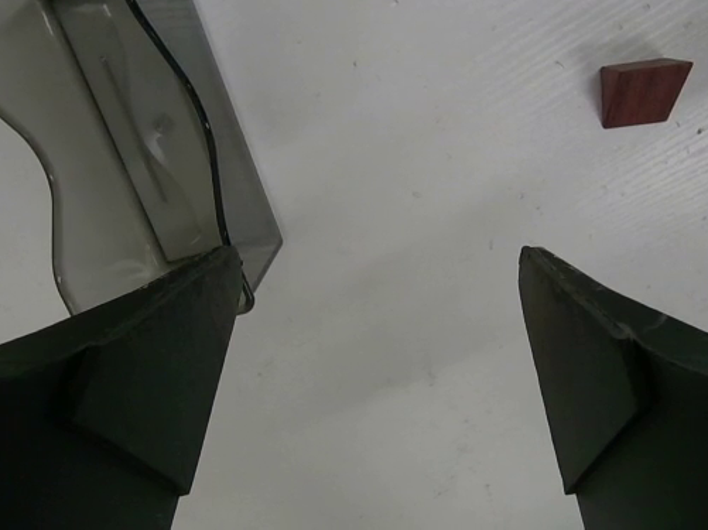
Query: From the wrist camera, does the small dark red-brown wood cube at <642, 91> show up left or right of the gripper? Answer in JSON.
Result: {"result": "right"}
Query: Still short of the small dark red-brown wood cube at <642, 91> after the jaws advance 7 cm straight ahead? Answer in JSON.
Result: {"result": true}
